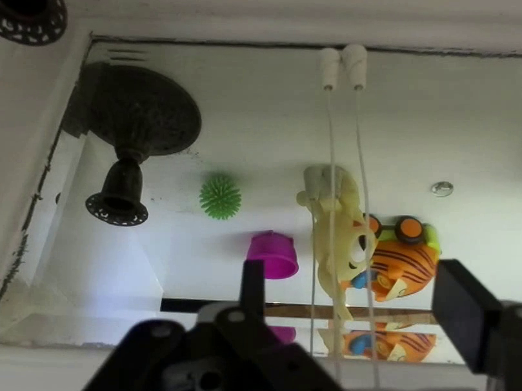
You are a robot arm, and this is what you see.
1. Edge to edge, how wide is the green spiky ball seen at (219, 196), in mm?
38
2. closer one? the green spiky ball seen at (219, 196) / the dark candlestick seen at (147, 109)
dark candlestick
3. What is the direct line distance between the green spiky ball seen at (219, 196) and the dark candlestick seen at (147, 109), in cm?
10.6
